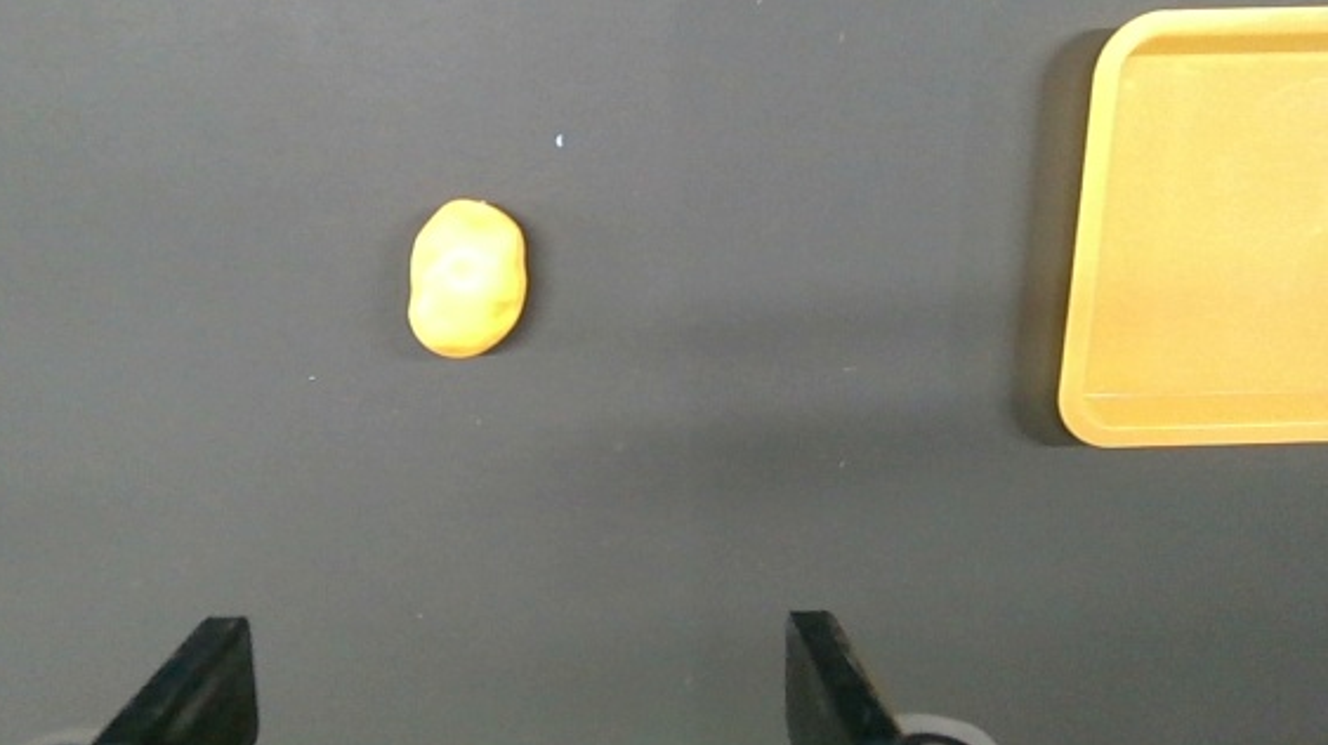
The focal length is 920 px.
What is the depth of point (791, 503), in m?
0.612
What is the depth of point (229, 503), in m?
0.610
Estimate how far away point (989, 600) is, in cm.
63.0
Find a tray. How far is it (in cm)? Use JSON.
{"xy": [1199, 269], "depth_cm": 56.9}
